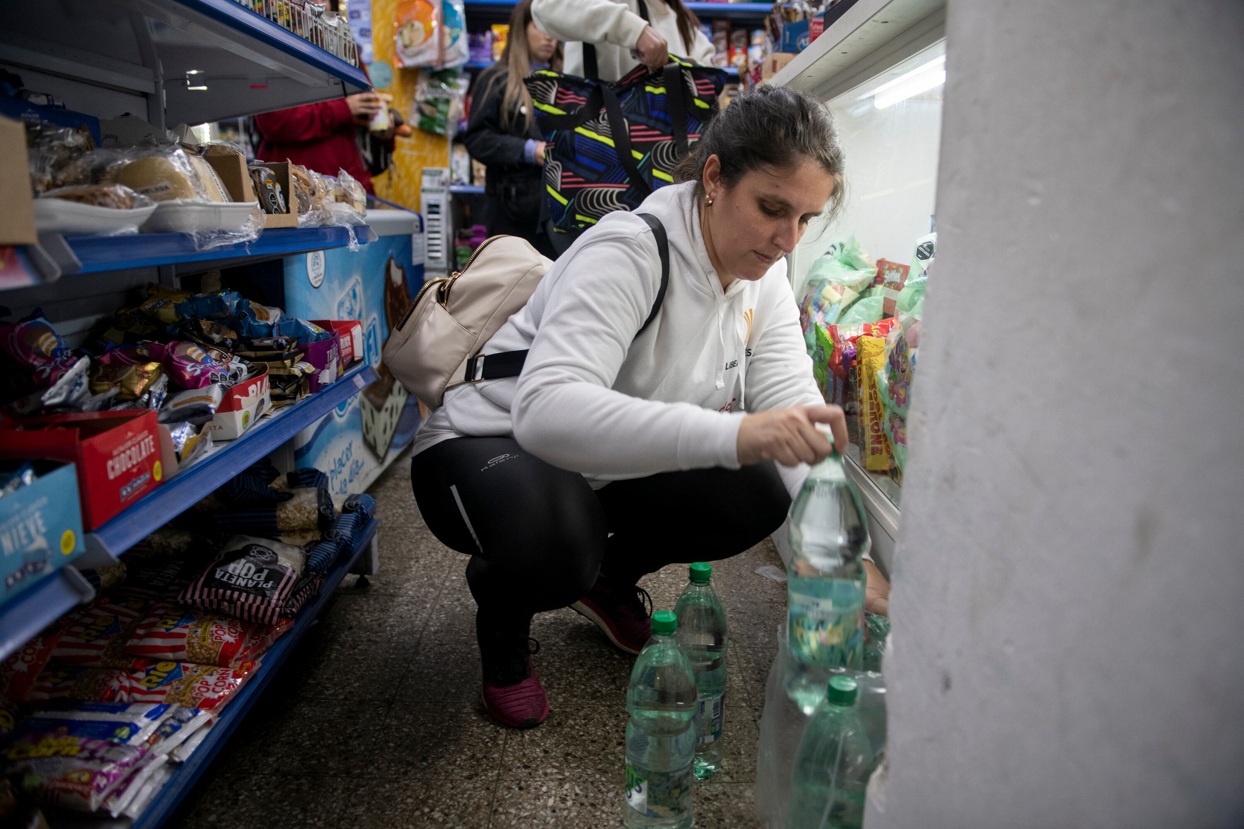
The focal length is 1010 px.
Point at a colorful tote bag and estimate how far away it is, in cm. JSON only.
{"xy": [618, 134], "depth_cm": 196.2}
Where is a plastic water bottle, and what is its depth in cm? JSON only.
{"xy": [824, 582], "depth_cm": 114.2}
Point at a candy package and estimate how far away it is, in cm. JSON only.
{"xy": [143, 684], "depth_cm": 127.3}
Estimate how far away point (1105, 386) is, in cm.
75.7
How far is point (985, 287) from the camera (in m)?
0.83
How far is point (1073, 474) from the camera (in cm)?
77.6
